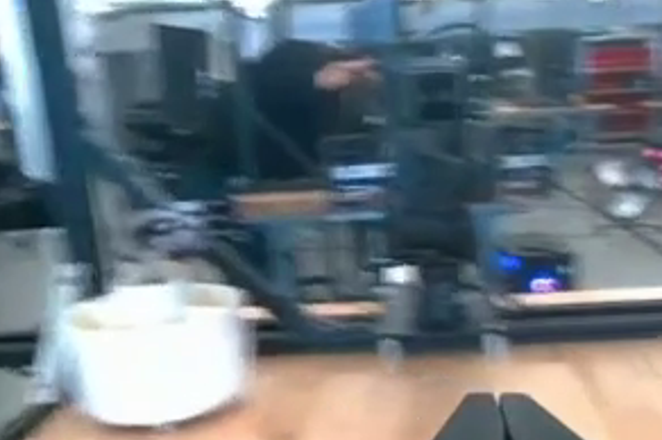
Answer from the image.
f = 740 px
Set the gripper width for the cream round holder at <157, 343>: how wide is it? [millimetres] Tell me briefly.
In reality, the cream round holder at <157, 343> is 154 millimetres wide.
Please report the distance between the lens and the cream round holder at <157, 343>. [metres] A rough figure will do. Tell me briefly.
In camera coordinates, the cream round holder at <157, 343> has a depth of 0.57 metres.
